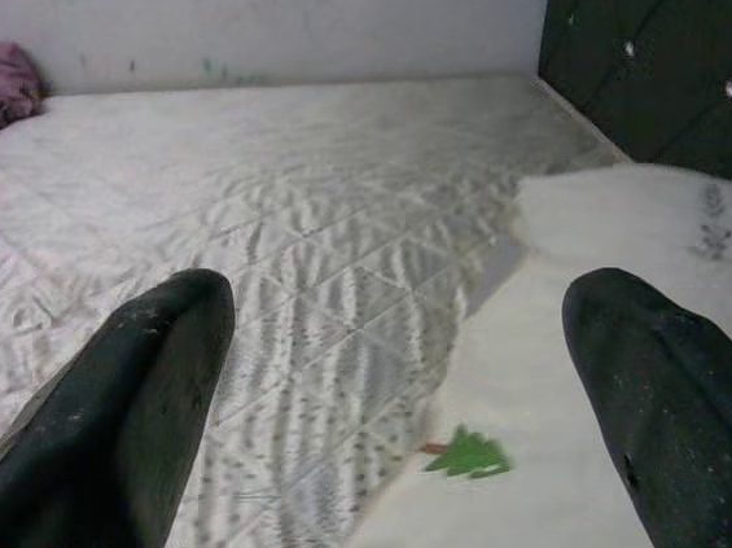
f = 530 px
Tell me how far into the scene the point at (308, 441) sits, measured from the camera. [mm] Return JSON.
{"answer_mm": 478}

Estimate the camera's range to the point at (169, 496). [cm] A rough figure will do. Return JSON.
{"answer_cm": 8}

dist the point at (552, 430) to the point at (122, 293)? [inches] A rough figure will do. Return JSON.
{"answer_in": 21}

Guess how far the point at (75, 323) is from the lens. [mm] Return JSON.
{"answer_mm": 618}

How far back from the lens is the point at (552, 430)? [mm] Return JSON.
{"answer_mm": 308}

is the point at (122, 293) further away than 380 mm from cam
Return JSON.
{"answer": true}

